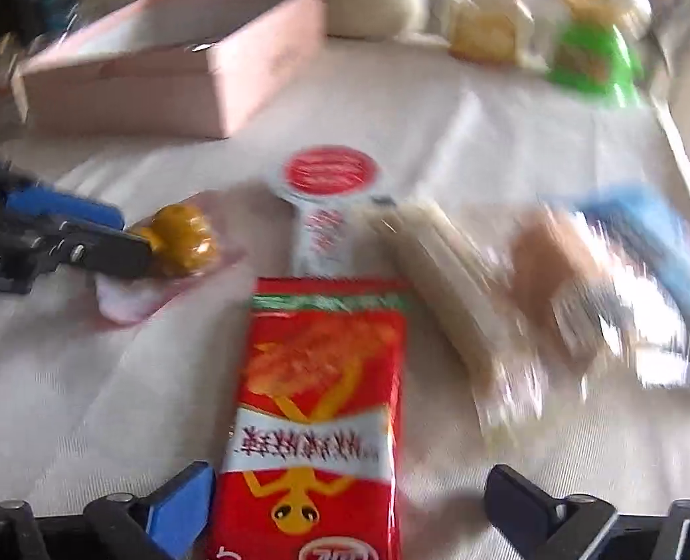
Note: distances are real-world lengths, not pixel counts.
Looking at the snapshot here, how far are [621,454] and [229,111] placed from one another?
300 mm

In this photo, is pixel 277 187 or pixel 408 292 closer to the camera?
pixel 408 292

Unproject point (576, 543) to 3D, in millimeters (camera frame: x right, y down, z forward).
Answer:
(40, 43, 68)

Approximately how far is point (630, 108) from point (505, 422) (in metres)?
0.397

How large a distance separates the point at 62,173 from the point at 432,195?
25.0 cm

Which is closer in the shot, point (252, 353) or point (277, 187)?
point (252, 353)

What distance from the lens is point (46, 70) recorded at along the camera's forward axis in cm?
31.1

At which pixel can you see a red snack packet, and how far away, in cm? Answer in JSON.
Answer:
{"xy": [321, 437], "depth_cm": 14.5}

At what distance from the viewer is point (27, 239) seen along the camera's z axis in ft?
0.419

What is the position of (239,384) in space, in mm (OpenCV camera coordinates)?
(-36, 35, 162)

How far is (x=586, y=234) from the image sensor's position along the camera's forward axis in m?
0.178

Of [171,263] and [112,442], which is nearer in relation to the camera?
[112,442]

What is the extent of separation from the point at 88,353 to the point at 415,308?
0.457ft

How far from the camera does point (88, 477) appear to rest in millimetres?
146

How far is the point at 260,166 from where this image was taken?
0.294 m

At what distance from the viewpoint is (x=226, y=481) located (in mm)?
135

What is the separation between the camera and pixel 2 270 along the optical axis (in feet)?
0.398

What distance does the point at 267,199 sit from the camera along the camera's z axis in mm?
267
